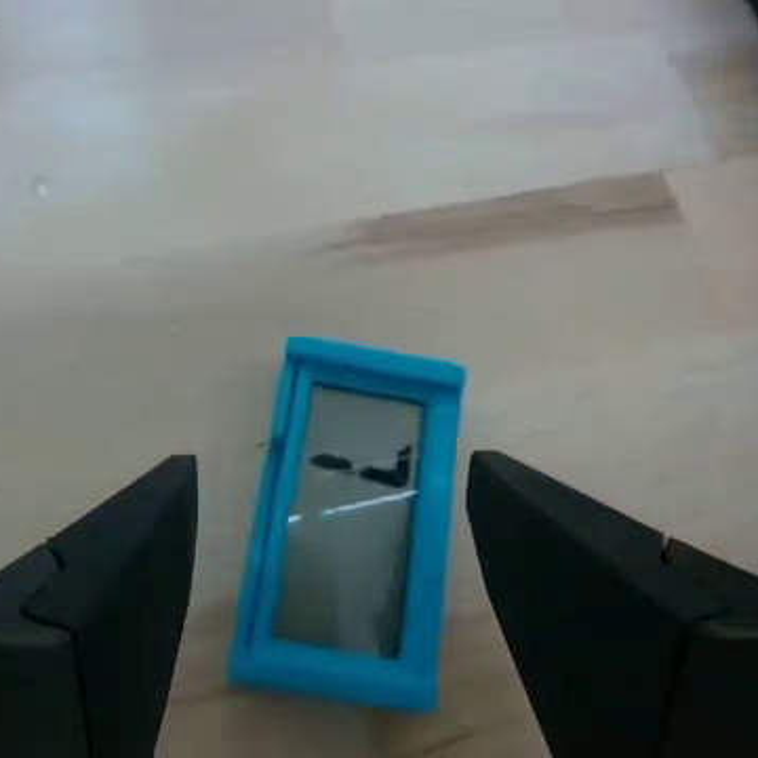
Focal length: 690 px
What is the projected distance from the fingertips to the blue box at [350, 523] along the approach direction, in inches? 0.9 inches.
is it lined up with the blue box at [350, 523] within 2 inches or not Yes.
